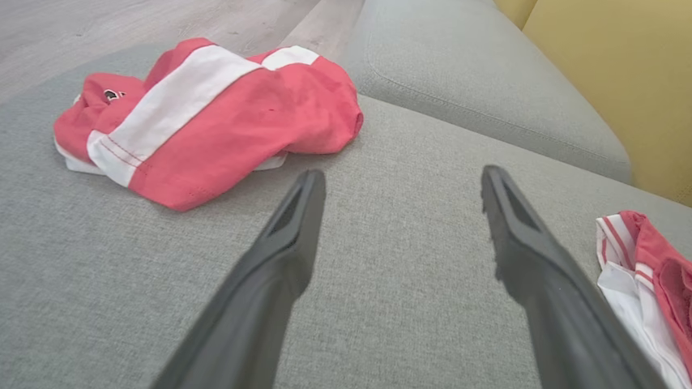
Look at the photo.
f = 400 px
Sanity check: how long is the garment at pixel (175, 133) really?
Options: 100.3 inches | 21.1 inches | 9.7 inches | 46.0 inches
9.7 inches
